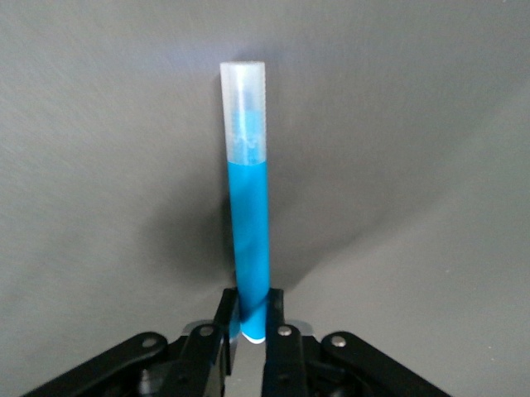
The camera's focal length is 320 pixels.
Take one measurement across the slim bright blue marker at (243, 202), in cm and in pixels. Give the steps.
Actual span ≈ 1.5 cm
Edge pixels: (230, 202), (266, 202)
Apparent span = 266 - 230 = 36 px
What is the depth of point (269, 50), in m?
0.12
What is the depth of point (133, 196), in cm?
13.1
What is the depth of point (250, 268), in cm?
13.9
